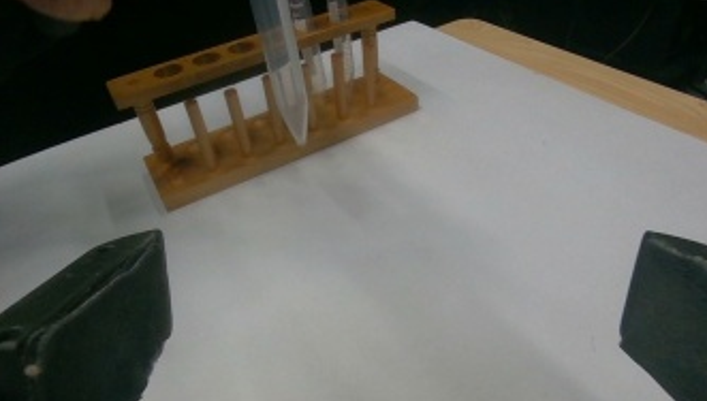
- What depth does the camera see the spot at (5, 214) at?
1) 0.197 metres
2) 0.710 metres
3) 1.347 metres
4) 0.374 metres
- 4) 0.374 metres
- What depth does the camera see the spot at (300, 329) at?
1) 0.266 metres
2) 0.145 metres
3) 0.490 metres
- 1) 0.266 metres
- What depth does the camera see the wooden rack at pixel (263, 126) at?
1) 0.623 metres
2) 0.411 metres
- 2) 0.411 metres
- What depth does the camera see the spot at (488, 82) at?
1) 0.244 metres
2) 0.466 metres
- 2) 0.466 metres
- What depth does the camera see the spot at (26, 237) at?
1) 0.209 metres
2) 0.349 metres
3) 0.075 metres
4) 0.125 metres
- 2) 0.349 metres
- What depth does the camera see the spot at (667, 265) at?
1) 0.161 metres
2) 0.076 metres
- 2) 0.076 metres
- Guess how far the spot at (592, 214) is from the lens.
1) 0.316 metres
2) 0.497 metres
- 1) 0.316 metres
